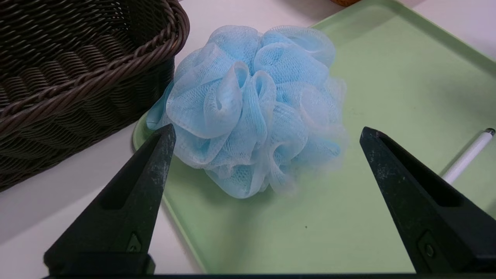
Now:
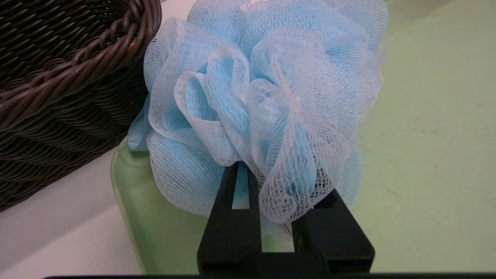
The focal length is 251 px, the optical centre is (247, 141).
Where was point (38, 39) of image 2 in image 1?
[54, 35]
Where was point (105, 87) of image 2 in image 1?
[149, 73]
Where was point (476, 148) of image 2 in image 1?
[384, 123]
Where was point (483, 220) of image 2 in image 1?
hidden
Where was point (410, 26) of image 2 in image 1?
[348, 43]
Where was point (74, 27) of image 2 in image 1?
[85, 27]
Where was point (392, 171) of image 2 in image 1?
hidden
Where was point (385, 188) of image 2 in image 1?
hidden
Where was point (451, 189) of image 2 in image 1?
hidden
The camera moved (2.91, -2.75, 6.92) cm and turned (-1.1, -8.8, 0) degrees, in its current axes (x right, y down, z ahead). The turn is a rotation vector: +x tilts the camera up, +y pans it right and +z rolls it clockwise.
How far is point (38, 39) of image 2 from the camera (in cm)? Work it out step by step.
Match in image 1: (54, 35)
Lens distortion: small
Corrected for the turn = (54, 35) rotated by (1.1, 8.8, 0) degrees = (108, 40)
Parallax in x = 108 - 38 = 70 px
Pixels from centre = 108 - 247 = -139 px
Depth = (focal length * move right - pixels from centre * move ahead) / parallax = (251 * 2.91 - (-139) * 6.92) / 70 = (730.41 - (-961.88)) / 70 = 1692.29 / 70 = 24.2 cm
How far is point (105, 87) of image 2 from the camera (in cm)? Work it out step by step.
Match in image 1: (149, 73)
Lens distortion: small
Corrected for the turn = (149, 73) rotated by (1.1, 8.8, 0) degrees = (191, 71)
Parallax in x = 191 - 105 = 86 px
Pixels from centre = 191 - 247 = -56 px
Depth = (focal length * move right - pixels from centre * move ahead) / parallax = (251 * 2.91 - (-56) * 6.92) / 86 = (730.41 - (-387.52)) / 86 = 1117.93 / 86 = 13.0 cm
